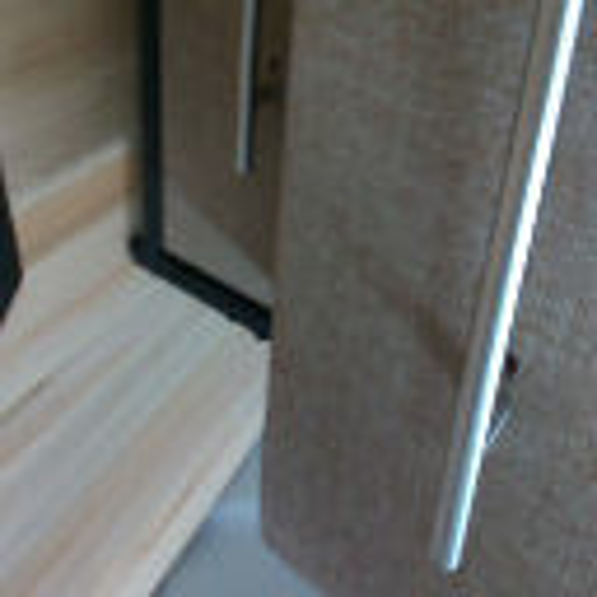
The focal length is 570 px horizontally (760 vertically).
what is distance of pixel <44, 417> to the camera
a) 85.2 cm b) 45.3 cm c) 160.2 cm
-> b) 45.3 cm
How much distance separates the camera from pixel <450, 67>?
a) 20.0 cm b) 32.5 cm c) 12.3 cm
-> a) 20.0 cm
How far off is pixel <291, 398> from whoever took this picture?
a) 27.8 cm b) 49.4 cm
-> a) 27.8 cm
What's the depth to pixel <305, 520>?
a) 41.1 cm b) 29.3 cm
-> b) 29.3 cm
Let me know whether pixel <361, 146> is farther from the camera than 40 cm.
a) Yes b) No
-> b) No
How far off is pixel <468, 375> from whoever took this picture?
a) 9.4 cm b) 19.1 cm
-> b) 19.1 cm
what is distance of pixel <482, 212> to the camera
a) 11.5 cm b) 20.4 cm c) 6.5 cm d) 3.7 cm
-> b) 20.4 cm
Between pixel <291, 398> and pixel <468, 375>, what's the distance?
a) 18.3 cm b) 31.6 cm c) 54.4 cm d) 10.7 cm
-> d) 10.7 cm
